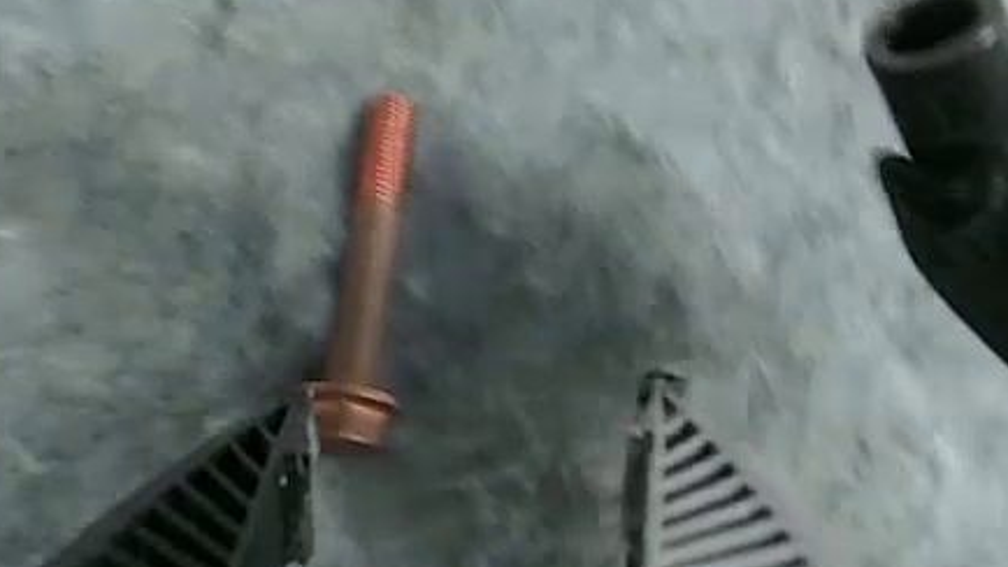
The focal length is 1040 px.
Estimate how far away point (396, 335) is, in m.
0.213
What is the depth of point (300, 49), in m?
0.229
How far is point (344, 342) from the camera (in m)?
0.208
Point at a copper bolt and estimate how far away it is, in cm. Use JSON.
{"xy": [365, 256], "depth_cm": 21.4}
